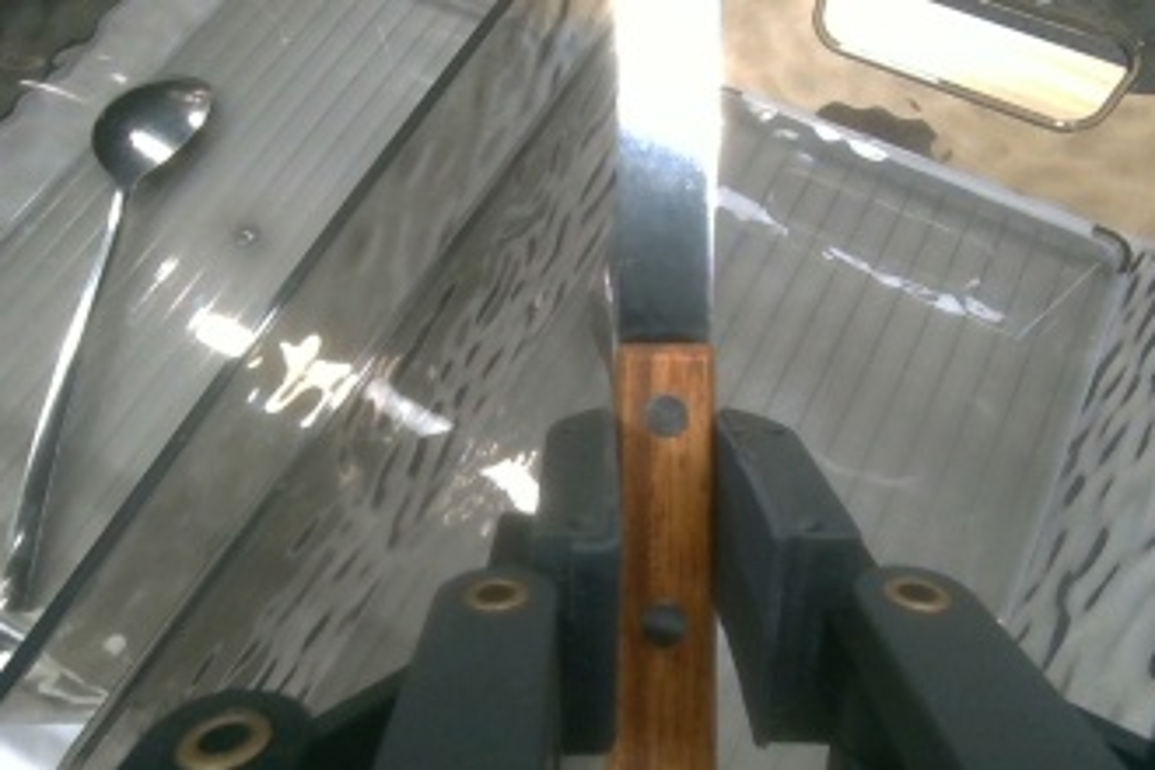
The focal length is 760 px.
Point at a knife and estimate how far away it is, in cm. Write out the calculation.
Pixel: (666, 54)
Opposite edges: (616, 419), (710, 420)
Apparent size = sqrt((710 - 616)**2 + (420 - 419)**2) = 94 px
True size ~ 1.1 cm
Distance = focal length * true size / apparent size = 760 * 1.1 / 94 = 8.9 cm
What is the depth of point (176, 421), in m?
0.221
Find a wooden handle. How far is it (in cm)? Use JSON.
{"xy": [663, 761], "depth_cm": 8.4}
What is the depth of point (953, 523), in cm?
20.7
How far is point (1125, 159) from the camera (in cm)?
21.8
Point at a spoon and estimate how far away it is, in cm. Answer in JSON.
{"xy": [152, 120], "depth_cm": 25.7}
